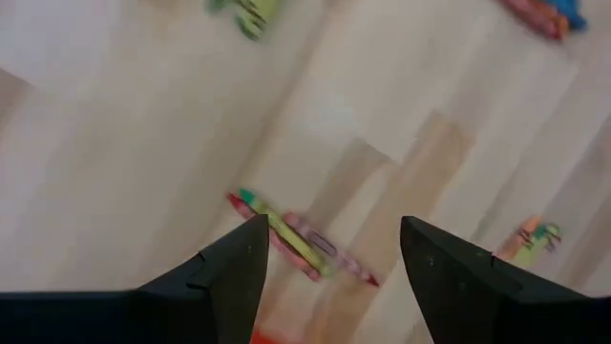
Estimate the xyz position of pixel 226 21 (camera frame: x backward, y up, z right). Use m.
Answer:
(-0.200, 0.100, -0.053)

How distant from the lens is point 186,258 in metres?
0.223

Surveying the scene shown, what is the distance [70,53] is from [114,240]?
12.4 cm

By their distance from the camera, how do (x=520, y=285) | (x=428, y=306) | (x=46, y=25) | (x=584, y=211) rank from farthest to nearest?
1. (x=584, y=211)
2. (x=46, y=25)
3. (x=428, y=306)
4. (x=520, y=285)

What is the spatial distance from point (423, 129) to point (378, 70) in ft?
0.182

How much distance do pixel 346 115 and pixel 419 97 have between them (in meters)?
0.056

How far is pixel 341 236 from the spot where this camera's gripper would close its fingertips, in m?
0.130

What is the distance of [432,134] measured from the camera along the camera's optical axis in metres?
0.232

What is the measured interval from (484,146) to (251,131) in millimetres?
178

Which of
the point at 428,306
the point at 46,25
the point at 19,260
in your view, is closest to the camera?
the point at 428,306

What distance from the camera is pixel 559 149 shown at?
248 millimetres

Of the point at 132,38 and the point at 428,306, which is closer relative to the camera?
the point at 428,306

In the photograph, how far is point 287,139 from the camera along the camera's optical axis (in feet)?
0.715

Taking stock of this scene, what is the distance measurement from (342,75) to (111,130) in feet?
0.522

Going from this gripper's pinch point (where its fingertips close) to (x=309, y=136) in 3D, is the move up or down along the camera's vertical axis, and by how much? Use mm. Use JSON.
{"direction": "up", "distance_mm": 46}

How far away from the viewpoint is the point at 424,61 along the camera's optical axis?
0.222 metres

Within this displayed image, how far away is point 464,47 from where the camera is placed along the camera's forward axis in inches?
8.81

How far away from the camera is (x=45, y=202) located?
204 mm

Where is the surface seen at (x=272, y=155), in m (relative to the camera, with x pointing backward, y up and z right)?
(-0.218, 0.014, -0.025)

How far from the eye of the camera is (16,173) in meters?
0.199

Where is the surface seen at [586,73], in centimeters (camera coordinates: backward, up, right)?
(-24.0, 8.0, 21.8)

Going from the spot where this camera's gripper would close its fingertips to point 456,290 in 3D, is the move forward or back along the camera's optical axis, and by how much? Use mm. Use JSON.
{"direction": "back", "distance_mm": 36}

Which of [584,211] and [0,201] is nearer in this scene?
[0,201]

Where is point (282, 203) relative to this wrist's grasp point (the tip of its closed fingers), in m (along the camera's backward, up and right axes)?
(-0.116, -0.001, -0.029)

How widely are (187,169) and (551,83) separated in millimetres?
281

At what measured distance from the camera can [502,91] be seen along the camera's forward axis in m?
0.233
